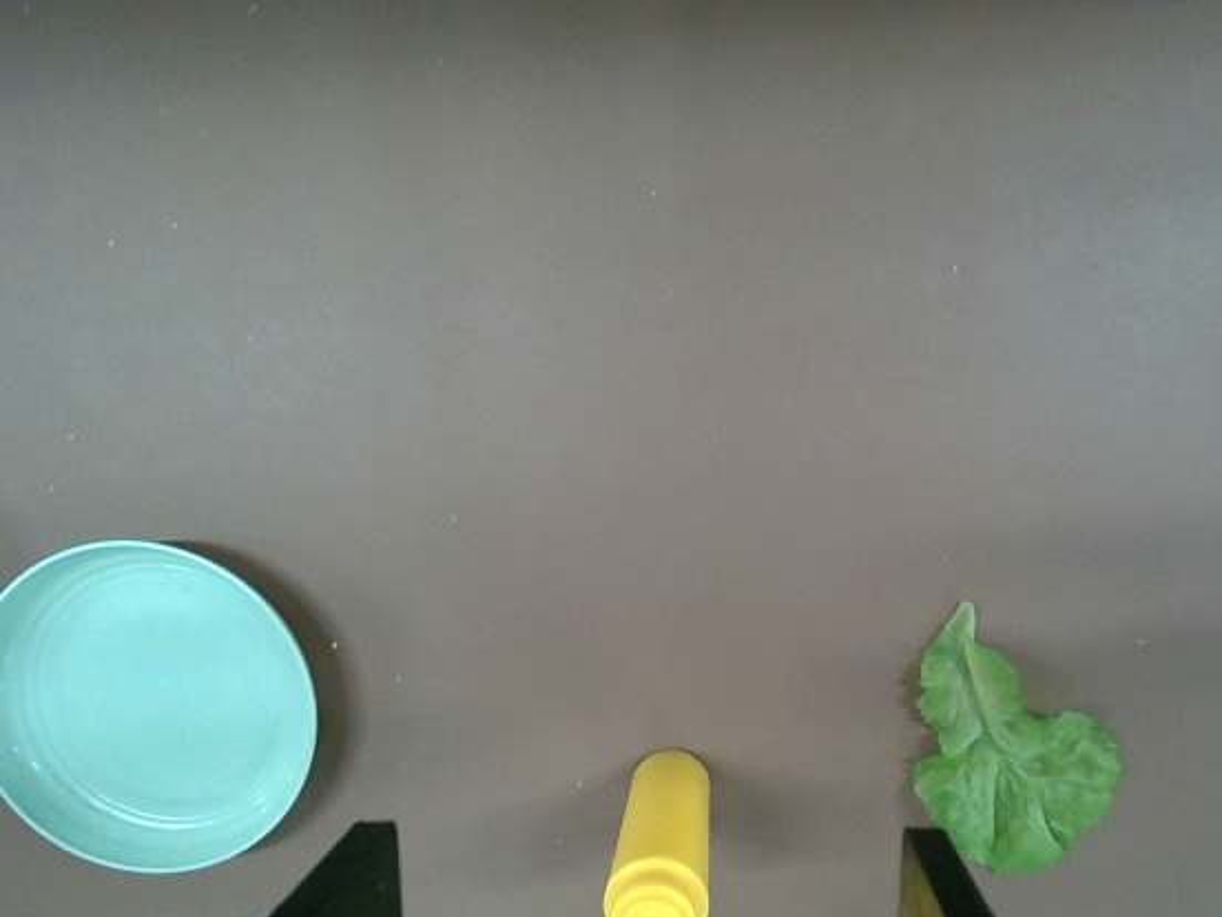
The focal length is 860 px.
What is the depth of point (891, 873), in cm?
52.7
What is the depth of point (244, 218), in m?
0.471
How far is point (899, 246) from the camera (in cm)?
47.1
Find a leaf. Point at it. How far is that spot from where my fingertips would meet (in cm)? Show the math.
Where the fingertips would meet: at (657, 847), depth ≈ 16.4 cm
Leaf: at (1012, 765), depth ≈ 50.4 cm
Forward = object depth − fingertip depth = 50.4 − 16.4 = 34.0 cm
Right of the fingertips ≈ 18.7 cm
Down from the fingertips ≈ 7.6 cm
Distance = √(forward² + right² + down²) = √(34.0² + 18.7² + 7.6²) = 39.5 cm
